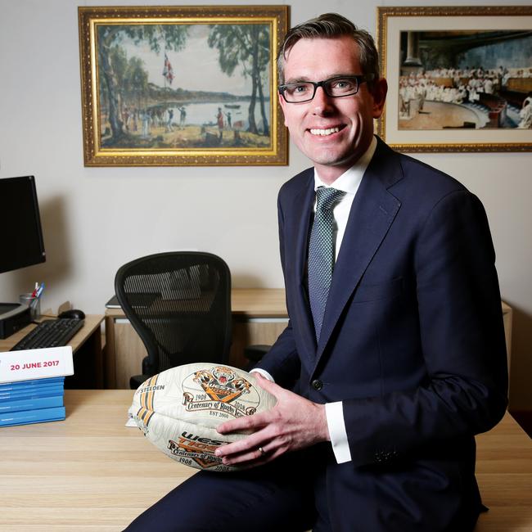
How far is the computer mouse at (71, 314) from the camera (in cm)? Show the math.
Endpoints: (57, 314), (85, 316)
Actual size ≈ 12.7 cm
Apparent size = √((85 - 57)² + (316 - 314)²) = 28 px
Focal length ≈ 660 px
Distance from the camera = focal length · actual size / apparent size = 660 · 12.7 / 28 = 299.4 cm
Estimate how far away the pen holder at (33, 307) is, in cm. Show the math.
Endpoints: (21, 294), (38, 318)
Actual size ≈ 13.7 cm
Apparent size = √((38 - 21)² + (318 - 294)²) = 29 px
Distance from the camera = focal length · actual size / apparent size = 660 · 13.7 / 29 = 311.8 cm
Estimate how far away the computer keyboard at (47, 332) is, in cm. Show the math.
Endpoints: (10, 350), (84, 321)
Actual size ≈ 32.8 cm
Apparent size = √((84 - 10)² + (350 - 321)²) = 79 px
Distance from the camera = focal length · actual size / apparent size = 660 · 32.8 / 79 = 274.0 cm
